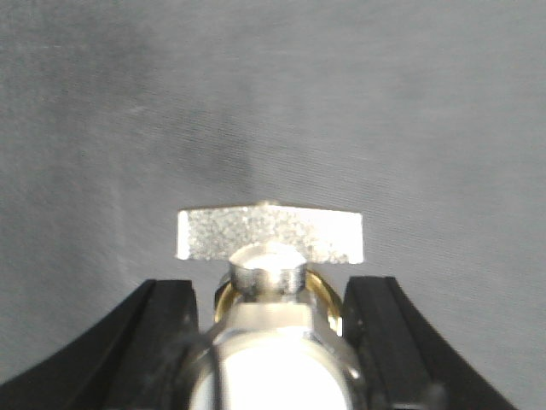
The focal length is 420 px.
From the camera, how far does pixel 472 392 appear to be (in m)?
0.074

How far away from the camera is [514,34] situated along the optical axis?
0.253 m

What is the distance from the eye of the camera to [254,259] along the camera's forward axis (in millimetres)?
112

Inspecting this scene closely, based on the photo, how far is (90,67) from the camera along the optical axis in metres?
0.242

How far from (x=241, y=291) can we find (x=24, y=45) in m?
0.211

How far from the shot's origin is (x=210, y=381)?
84 mm

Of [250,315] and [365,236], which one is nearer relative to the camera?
[250,315]

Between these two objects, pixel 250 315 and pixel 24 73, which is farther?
pixel 24 73

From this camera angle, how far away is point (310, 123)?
0.249 metres

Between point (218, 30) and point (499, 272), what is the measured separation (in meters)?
0.221

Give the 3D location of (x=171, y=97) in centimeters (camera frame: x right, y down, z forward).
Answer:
(-5.3, -5.1, 24.4)

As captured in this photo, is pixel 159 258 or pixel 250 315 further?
pixel 159 258

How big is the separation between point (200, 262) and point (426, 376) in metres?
0.183

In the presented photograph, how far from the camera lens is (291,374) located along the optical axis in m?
0.082

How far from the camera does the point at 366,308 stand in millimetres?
97

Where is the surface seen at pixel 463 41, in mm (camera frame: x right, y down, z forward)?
(119, -86, 252)

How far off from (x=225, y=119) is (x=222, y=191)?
1.67 inches

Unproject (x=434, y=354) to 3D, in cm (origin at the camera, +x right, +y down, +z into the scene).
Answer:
(3.4, 3.3, 8.4)

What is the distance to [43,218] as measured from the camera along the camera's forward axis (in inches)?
9.50

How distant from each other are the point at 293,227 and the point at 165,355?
51 millimetres
